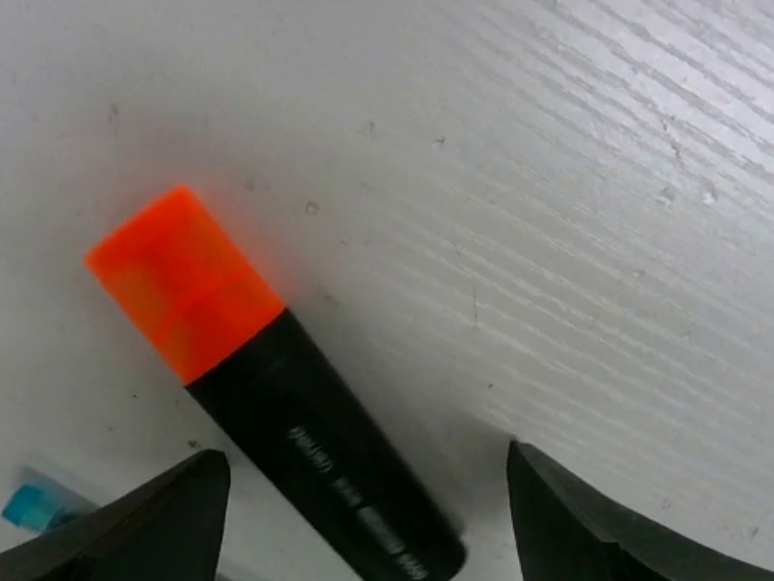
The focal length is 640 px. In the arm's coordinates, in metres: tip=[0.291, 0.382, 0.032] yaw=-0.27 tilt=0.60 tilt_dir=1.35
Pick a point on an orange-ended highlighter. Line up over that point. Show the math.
Orange-ended highlighter: at (273, 398)
Going straight down, the gripper lands at: (366, 460)
Gap right in the image ≈ -0.018 m
Gap up in the image ≈ 0.019 m
Image right, in the arm's axes = (cos(yaw), sin(yaw)) = (cos(-0.27), sin(-0.27)) = (0.964, -0.267)
Image up, in the arm's axes = (-sin(yaw), cos(yaw)) = (0.267, 0.964)
Move = gap right × image right + gap up × image up = -0.018 × (0.964, -0.267) + 0.019 × (0.267, 0.964) = (-0.012, 0.023) m
New position = tip + move = (0.291, 0.382) + (-0.012, 0.023) = (0.279, 0.405) m
Length of the move = √((-0.012)² + 0.023²) = 0.026 m
Lined up to begin with (within 0.02 m)? 0.026 ≥ 0.02, so no
